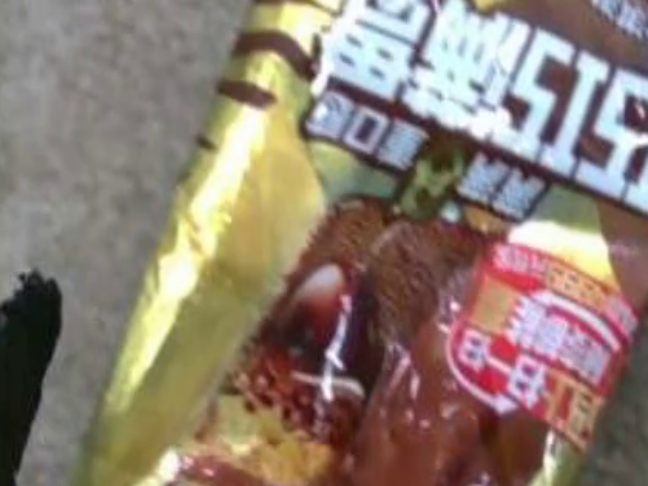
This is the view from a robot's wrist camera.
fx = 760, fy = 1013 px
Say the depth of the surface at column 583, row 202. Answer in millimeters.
Its depth is about 118mm.
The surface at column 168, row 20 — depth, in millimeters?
Roughly 158mm.
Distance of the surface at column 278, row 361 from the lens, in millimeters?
Looks like 116mm.
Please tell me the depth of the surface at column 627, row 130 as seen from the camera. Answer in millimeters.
I'd estimate 120mm.
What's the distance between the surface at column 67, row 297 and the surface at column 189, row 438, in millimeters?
Roughly 47mm.
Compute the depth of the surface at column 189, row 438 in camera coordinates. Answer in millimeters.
The depth is 114mm.
